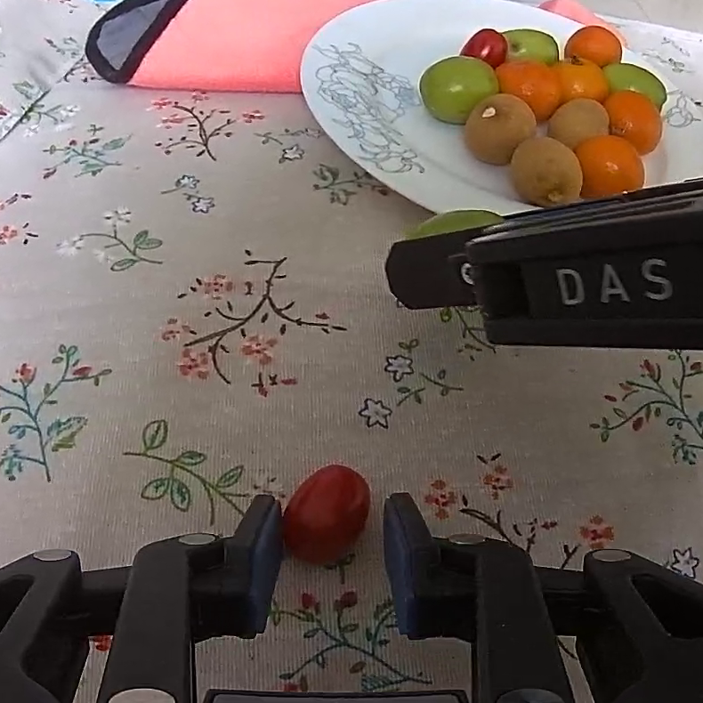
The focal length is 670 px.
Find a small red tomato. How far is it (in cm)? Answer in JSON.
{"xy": [327, 513], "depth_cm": 15.5}
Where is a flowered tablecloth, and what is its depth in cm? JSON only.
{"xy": [125, 307], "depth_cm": 21.0}
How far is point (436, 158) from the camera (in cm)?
25.8
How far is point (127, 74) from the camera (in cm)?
27.8
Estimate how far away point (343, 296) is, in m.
0.220
